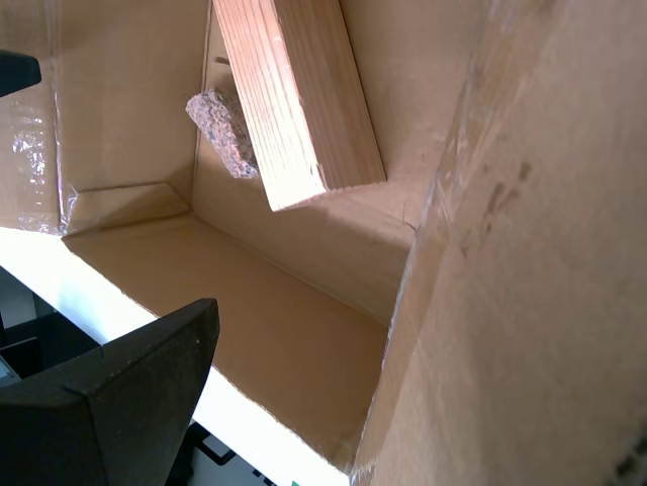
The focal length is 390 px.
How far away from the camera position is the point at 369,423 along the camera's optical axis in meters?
0.131

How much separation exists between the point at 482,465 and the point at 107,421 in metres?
0.058

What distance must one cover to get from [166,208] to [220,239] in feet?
0.166

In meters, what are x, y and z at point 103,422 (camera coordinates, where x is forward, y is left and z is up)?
(0.062, 0.036, -0.028)

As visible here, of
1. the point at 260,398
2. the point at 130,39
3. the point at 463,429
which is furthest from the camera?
the point at 130,39

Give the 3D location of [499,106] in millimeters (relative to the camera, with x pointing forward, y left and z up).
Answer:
(72, -30, 25)

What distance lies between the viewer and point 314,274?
269 millimetres

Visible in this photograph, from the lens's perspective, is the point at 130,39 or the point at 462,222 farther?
the point at 130,39

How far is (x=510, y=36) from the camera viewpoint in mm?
73

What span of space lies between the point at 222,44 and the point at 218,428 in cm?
35.0

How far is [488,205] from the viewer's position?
0.227 ft

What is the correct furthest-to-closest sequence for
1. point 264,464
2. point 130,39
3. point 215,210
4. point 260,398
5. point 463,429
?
point 264,464, point 215,210, point 130,39, point 260,398, point 463,429

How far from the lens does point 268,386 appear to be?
183mm

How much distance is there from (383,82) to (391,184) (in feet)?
0.180

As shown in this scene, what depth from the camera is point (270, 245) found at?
28.8cm

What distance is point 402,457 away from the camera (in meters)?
0.092

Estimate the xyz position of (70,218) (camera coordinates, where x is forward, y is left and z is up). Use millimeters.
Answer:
(252, 170, 18)

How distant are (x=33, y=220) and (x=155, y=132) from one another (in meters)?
0.095

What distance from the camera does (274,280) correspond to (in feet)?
0.875

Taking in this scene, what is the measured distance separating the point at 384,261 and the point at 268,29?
0.448 ft

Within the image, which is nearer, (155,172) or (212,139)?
(212,139)

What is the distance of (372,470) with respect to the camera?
4.58 inches

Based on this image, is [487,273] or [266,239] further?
[266,239]
